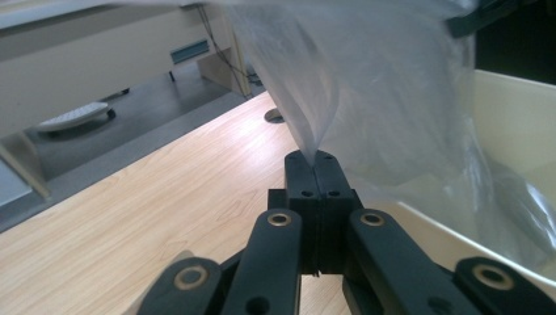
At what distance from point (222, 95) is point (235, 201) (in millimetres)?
1598

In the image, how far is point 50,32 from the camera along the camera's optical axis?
105.2cm

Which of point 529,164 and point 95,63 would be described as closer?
point 529,164

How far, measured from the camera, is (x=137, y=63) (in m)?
1.307

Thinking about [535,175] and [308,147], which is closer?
[308,147]

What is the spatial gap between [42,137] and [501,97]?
7.020ft

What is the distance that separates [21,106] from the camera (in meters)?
1.103

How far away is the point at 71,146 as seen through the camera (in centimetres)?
157.2

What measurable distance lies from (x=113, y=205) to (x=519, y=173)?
16.94 inches

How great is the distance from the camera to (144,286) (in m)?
0.271

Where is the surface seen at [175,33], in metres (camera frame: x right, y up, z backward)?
(-0.494, 0.590, -1.349)

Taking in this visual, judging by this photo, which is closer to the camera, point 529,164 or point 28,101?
point 529,164

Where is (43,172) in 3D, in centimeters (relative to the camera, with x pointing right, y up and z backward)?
(-117.9, -7.6, -141.7)

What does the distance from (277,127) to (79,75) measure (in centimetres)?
114.7

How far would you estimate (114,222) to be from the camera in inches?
13.28

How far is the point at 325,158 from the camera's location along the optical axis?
0.114 meters

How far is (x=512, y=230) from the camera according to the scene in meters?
0.222
